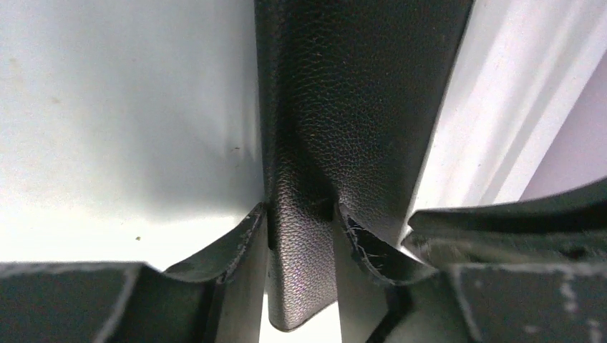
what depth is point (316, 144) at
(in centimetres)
14.5 centimetres, roughly.
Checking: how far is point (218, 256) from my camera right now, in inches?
Approximately 3.3 inches.
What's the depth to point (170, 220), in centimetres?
About 12.1 centimetres from the camera.
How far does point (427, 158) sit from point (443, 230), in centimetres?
About 7.9 centimetres.
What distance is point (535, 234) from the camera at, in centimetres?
Its depth is about 16.8 centimetres.
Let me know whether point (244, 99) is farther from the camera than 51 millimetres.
yes
